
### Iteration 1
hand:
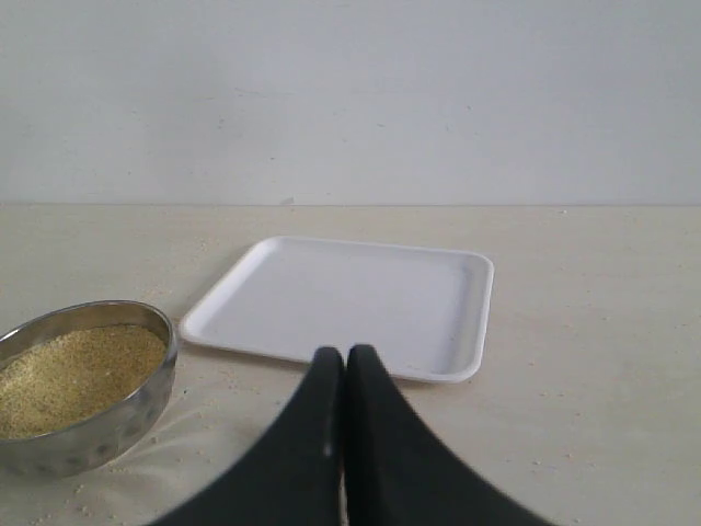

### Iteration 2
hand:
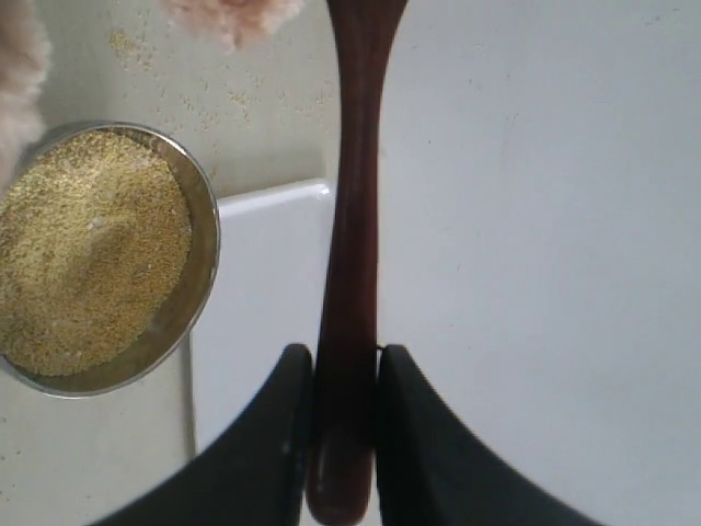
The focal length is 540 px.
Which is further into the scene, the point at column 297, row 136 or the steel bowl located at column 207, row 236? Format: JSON {"result": "point at column 297, row 136"}
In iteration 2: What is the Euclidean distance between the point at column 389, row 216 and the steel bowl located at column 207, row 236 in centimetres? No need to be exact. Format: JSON {"result_cm": 35}
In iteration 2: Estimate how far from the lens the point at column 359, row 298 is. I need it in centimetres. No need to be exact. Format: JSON {"result_cm": 11}
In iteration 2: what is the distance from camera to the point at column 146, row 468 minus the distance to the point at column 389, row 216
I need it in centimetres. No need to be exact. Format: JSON {"result_cm": -25}
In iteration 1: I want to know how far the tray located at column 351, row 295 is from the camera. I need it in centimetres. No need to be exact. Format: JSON {"result_cm": 52}
